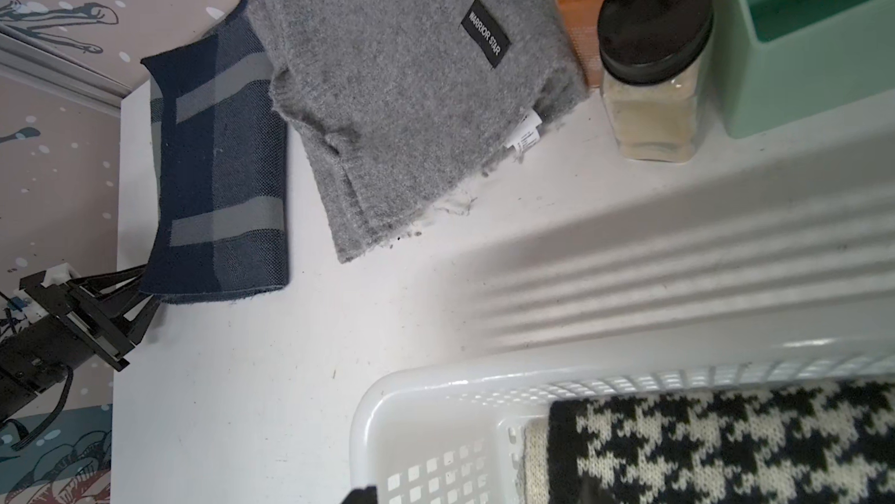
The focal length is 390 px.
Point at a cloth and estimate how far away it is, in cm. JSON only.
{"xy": [219, 135], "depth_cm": 43.1}
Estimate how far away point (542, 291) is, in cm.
27.5
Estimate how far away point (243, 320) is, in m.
0.42
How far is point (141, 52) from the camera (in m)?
0.58
